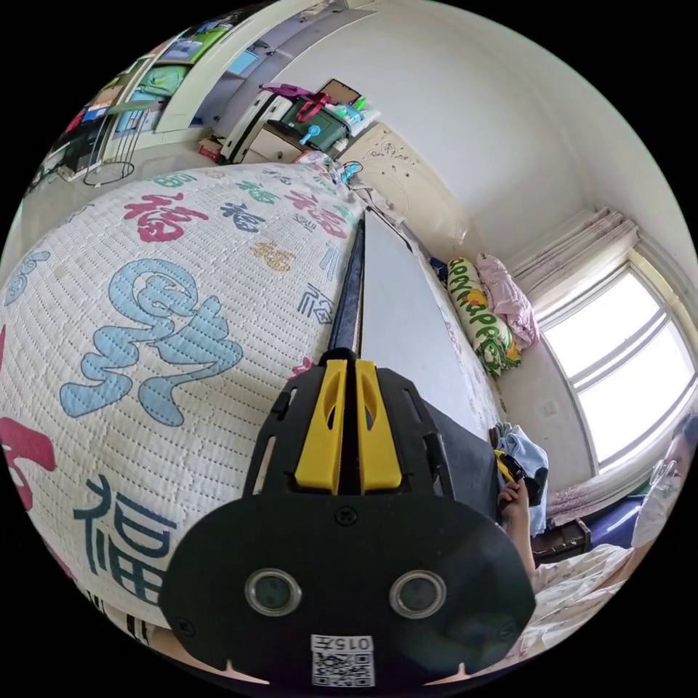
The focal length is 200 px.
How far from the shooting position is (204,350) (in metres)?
0.214

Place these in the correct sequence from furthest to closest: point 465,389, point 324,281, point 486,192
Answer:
point 486,192
point 465,389
point 324,281

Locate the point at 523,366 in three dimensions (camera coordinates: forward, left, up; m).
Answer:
(1.796, -1.909, -0.122)

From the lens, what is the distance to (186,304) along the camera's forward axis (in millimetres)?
215

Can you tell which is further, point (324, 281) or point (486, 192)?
point (486, 192)

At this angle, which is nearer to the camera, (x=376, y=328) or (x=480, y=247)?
(x=376, y=328)

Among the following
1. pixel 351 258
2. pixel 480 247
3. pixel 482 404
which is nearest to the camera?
pixel 351 258

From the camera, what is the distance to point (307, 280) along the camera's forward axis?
40.8 cm

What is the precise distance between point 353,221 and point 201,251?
2.940 ft

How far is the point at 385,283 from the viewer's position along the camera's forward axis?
2.240ft

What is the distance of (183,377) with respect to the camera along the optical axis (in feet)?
0.600

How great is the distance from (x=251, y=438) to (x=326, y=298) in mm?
313

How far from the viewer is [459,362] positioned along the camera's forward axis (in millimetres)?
981

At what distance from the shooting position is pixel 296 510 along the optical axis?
4.7cm

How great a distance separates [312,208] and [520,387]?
7.962ft

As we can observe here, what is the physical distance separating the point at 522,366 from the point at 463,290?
108.1 cm

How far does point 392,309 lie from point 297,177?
868 mm

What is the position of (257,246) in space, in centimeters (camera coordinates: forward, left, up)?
(35.4, 18.9, 22.1)

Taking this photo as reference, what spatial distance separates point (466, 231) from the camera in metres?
2.280

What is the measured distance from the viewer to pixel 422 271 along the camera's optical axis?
4.809 ft

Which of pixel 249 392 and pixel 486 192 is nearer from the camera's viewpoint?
pixel 249 392

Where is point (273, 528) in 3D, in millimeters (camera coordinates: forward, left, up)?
(42, 21, -47)

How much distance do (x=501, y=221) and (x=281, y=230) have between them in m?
3.307
